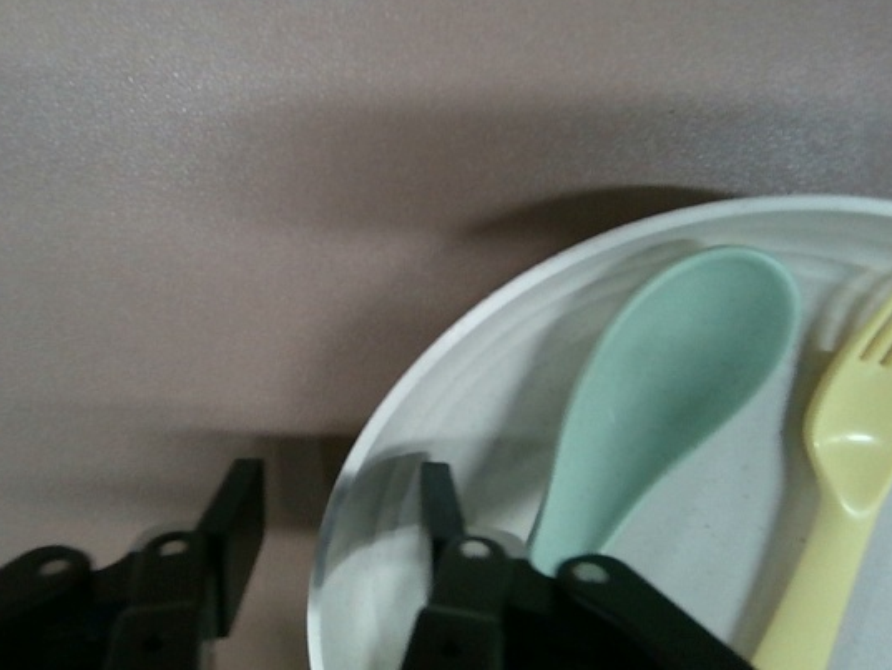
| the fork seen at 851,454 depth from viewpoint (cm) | 15 |
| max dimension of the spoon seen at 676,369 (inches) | 3 |
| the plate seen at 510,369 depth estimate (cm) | 16 |
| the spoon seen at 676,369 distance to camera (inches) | 6 |
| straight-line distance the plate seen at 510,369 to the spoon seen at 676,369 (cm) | 4 |
